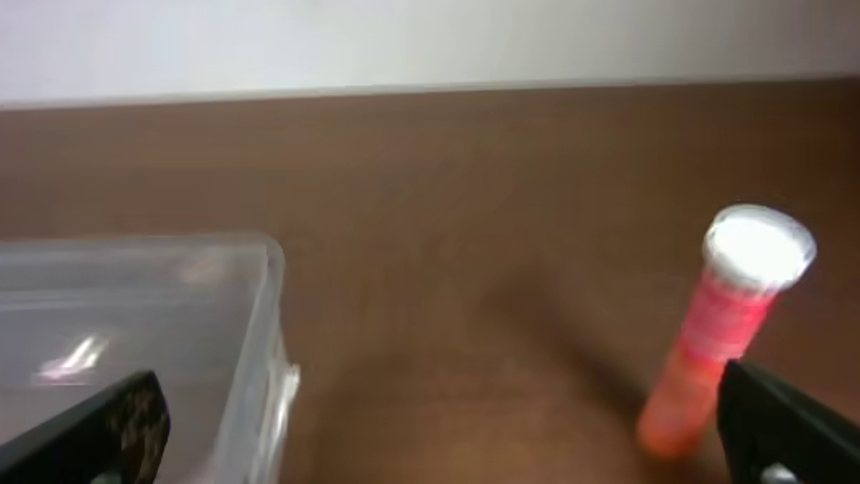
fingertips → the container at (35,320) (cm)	28.9
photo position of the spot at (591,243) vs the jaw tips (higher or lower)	higher
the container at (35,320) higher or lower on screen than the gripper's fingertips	higher
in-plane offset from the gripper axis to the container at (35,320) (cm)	21.2 to the left / 10.6 down
